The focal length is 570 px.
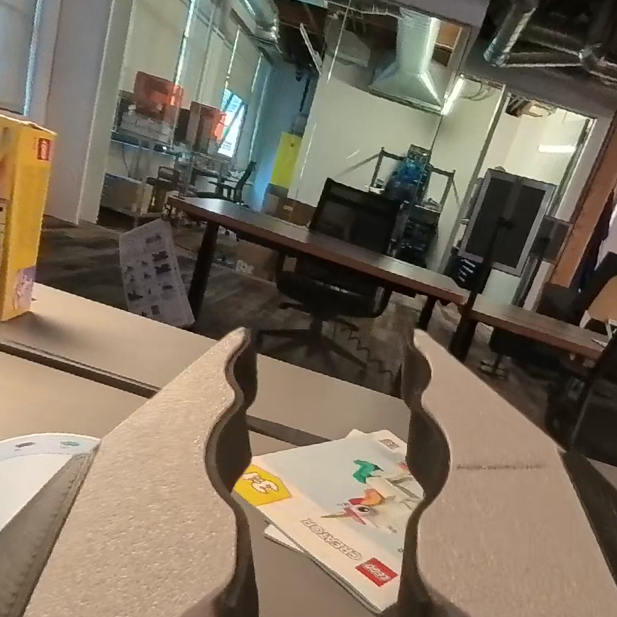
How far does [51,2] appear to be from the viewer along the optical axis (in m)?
4.99

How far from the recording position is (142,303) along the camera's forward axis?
97.17 inches

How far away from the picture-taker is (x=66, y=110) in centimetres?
518.7

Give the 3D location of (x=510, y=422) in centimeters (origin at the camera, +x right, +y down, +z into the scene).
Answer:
(3.6, 2.1, 9.8)

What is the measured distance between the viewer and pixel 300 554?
25.5cm

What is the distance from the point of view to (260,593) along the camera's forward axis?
0.727 feet

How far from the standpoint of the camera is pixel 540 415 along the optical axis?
3.51m

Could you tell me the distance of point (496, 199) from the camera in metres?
1.99

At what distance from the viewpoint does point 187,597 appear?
0.218 ft

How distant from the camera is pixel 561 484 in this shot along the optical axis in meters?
0.08
